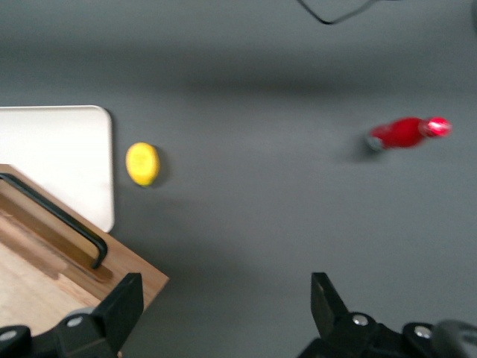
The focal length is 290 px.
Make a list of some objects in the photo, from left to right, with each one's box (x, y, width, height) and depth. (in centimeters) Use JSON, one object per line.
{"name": "white tray", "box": [0, 105, 114, 127], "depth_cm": 59.1}
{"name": "yellow lemon", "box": [126, 142, 34, 44], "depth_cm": 55.7}
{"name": "red bottle", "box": [366, 117, 86, 34], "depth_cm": 45.8}

